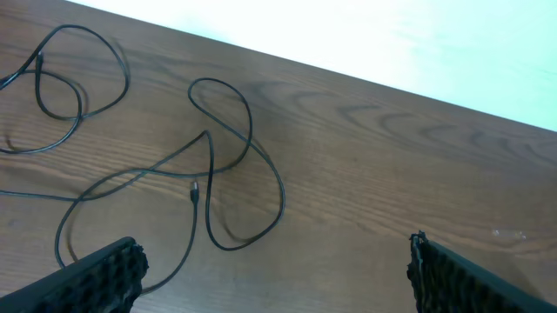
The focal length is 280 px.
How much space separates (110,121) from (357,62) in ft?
1.65

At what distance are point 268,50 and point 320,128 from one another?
0.21 m

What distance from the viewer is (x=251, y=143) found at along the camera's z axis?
21.02 inches

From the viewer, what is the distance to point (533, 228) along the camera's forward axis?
0.61 m

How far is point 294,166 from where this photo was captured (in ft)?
1.76

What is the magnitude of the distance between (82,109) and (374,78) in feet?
1.95

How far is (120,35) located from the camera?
1.842 feet

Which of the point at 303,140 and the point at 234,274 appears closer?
the point at 234,274

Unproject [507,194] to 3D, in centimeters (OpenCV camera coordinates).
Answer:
(51.0, 8.4, 62.7)

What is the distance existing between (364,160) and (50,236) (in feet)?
1.78

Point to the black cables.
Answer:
[195,193]

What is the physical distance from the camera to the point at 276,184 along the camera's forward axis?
0.52 m

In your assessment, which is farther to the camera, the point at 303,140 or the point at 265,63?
the point at 265,63

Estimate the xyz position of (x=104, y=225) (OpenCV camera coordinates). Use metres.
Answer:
(-0.268, 0.105, 0.429)

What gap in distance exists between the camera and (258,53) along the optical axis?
620mm

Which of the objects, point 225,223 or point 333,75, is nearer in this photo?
point 225,223

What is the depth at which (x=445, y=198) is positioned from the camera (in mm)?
586

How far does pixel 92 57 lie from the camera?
53.0cm
